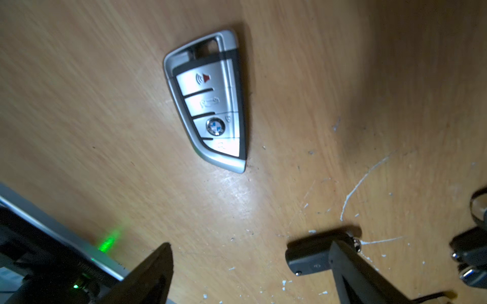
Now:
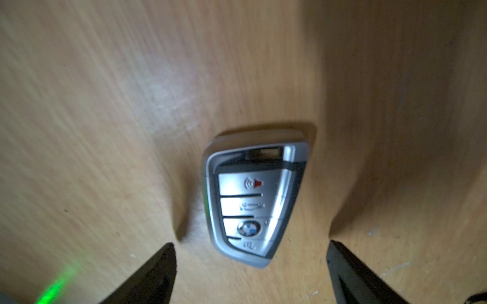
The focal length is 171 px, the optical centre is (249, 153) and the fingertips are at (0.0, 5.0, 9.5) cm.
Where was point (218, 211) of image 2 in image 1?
[187, 113]
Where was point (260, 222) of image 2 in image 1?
[222, 118]
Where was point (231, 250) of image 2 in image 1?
[210, 153]
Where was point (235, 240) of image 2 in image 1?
[209, 141]
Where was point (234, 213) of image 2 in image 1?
[199, 111]
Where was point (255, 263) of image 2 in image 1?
[234, 166]
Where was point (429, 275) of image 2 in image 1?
[415, 170]
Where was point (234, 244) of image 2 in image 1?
[210, 146]
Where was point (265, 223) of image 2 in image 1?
[226, 119]
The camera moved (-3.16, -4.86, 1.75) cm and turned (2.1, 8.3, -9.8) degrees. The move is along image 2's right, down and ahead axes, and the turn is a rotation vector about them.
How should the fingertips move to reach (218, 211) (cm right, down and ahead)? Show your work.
In image 1: (187, 113)
Lens distortion: small
With the camera's turn undone = (187, 113) rotated by (-2.1, -8.3, 9.8) degrees = (166, 105)
Disparity in y = 105 − 211 = -106 px
Pixels from centre = 105 − 153 = -48 px
Depth = (focal length × move down − pixels from centre × move ahead) ÷ disparity = (171 × (-4.86) − (-48) × 1.75) ÷ (-106) = (-831.06 − (-84)) ÷ (-106) = -747.06 ÷ (-106) = 7.0 cm
Right of the camera = (x − centre x) × depth ÷ focal length = (218 − 249) × 7.0 ÷ 171 = -1.3 cm
Down from the camera = (y − centre y) × depth ÷ focal length = (211 − 153) × 7.0 ÷ 171 = 2.4 cm
Offset = (right, down, depth) − fingertips = (-1.3, 2.4, 7.0) − (0.0, 5.0, 9.5) = (-1.3, -2.6, -2.5) cm
Would closing now pinch that exact spot? no
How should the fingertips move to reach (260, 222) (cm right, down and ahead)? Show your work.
In image 1: (222, 118)
Lens distortion: small
With the camera's turn undone = (222, 118) rotated by (-2.1, -8.3, 9.8) degrees = (202, 117)
Disparity in y = 117 − 222 = -105 px
Pixels from centre = 117 − 153 = -36 px
Depth = (focal length × move down − pixels from centre × move ahead) ÷ disparity = (171 × (-4.86) − (-36) × 1.75) ÷ (-105) = (-831.06 − (-63)) ÷ (-105) = -768.06 ÷ (-105) = 7.3 cm
Right of the camera ≈ 0.5 cm
Down from the camera ≈ 2.8 cm
Offset = (right, down, depth) − fingertips = (0.5, 2.8, 7.3) − (0.0, 5.0, 9.5) = (0.5, -2.2, -2.2) cm
Would closing now pinch that exact spot? no
